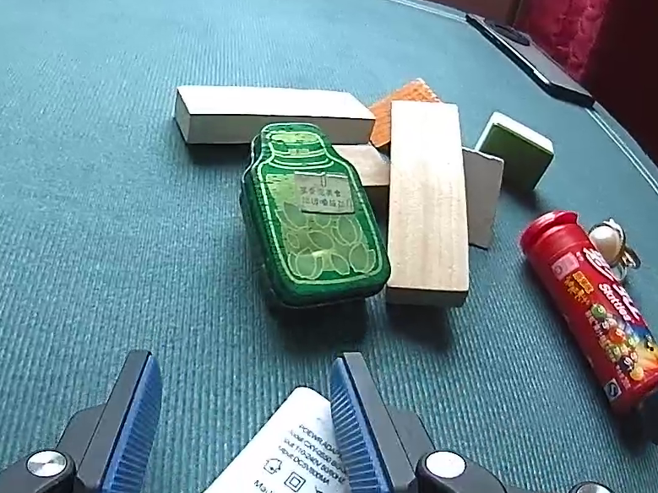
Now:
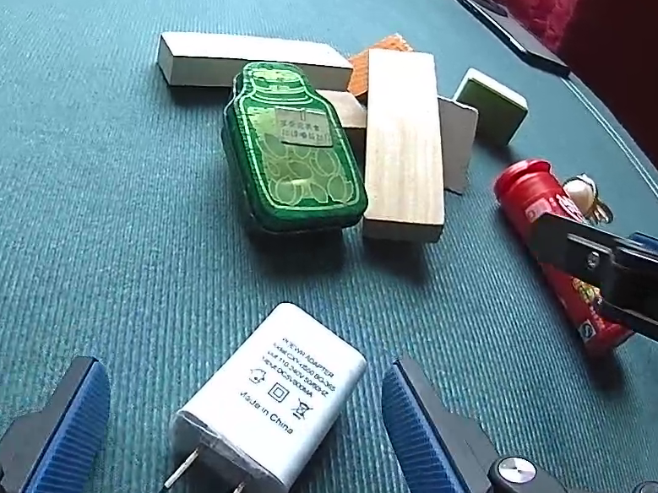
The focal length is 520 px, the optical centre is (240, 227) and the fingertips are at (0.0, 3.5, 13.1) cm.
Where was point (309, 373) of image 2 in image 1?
[326, 461]
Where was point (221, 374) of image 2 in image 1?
[236, 465]
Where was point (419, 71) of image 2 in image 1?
[443, 123]
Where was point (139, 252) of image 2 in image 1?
[157, 329]
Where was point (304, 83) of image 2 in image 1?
[324, 144]
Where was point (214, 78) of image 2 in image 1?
[232, 135]
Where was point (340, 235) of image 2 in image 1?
[363, 304]
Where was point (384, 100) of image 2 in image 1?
[408, 157]
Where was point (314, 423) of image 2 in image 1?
out of view
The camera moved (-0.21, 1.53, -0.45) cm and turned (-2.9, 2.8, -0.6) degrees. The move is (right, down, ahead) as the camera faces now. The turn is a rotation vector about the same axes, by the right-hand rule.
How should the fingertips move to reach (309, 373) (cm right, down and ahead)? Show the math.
Match in image 1: (326, 461)
Lens distortion: too large to triangulate
Depth ~ 12.1 cm
Right of the camera = (x - centre x) * depth / focal length = (309 - 240) * 12.1 / 520 = 1.6 cm
Down from the camera = (y - centre y) * depth / focal length = (373 - 227) * 12.1 / 520 = 3.4 cm
Offset = (right, down, depth) - fingertips = (1.6, 3.4, 12.1) - (0.0, 3.5, 13.1) = (1.6, -0.1, -1.0) cm
Between the fingers? yes
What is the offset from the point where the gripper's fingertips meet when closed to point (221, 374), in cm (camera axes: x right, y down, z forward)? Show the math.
Match in image 1: (236, 465)
Lens distortion: too large to triangulate
Depth ~ 11.6 cm
Right of the camera = (x - centre x) * depth / focal length = (221 - 240) * 11.6 / 520 = -0.4 cm
Down from the camera = (y - centre y) * depth / focal length = (374 - 227) * 11.6 / 520 = 3.3 cm
Offset = (right, down, depth) - fingertips = (-0.4, 3.3, 11.6) - (0.0, 3.5, 13.1) = (-0.4, -0.2, -1.5) cm
Between the fingers? yes
